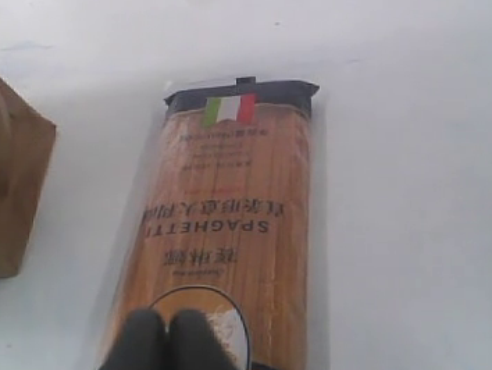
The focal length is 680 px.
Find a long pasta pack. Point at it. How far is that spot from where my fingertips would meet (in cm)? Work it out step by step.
Where the fingertips would meet: pixel (150, 359), depth: about 12.0 cm
Long pasta pack: pixel (220, 245), depth: about 34.8 cm
Ahead = object depth - fingertip depth = 34.8 - 12.0 = 22.8 cm
Right of the fingertips: about 3.4 cm
Down from the fingertips: about 0.3 cm
Total distance = sqrt(ahead^2 + right^2 + down^2) = sqrt(22.8^2 + 3.4^2 + 0.3^2) = 23.1 cm
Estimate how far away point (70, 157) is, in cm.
48.4
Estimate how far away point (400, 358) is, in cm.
29.9
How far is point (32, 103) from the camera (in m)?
0.56
